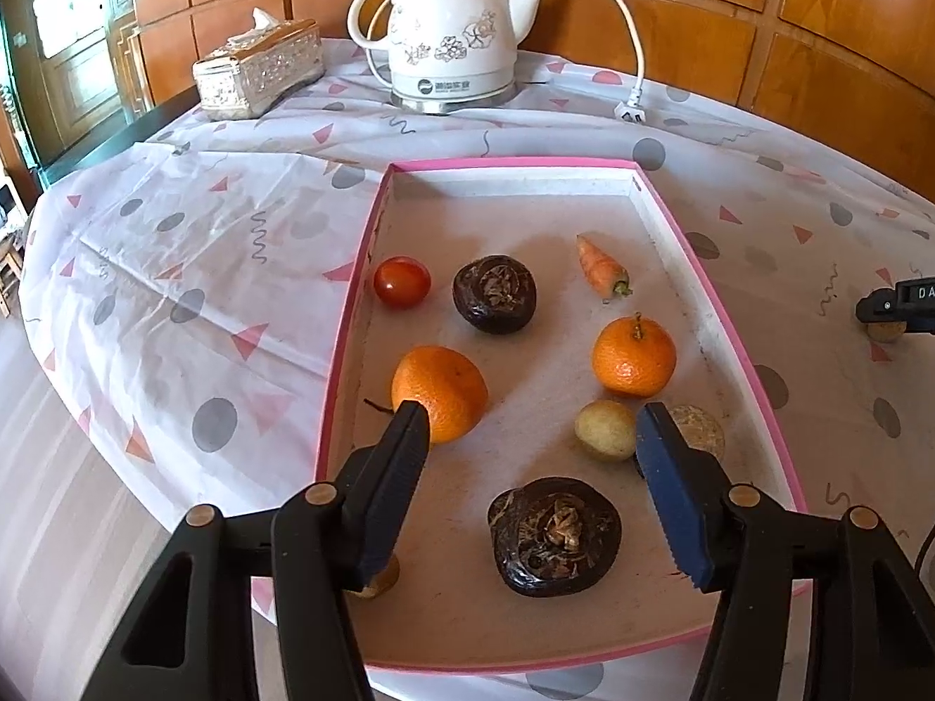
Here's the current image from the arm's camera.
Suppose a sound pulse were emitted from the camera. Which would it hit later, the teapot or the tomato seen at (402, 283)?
the teapot
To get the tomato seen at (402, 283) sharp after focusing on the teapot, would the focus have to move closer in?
yes
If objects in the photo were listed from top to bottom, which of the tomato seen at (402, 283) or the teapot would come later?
the tomato
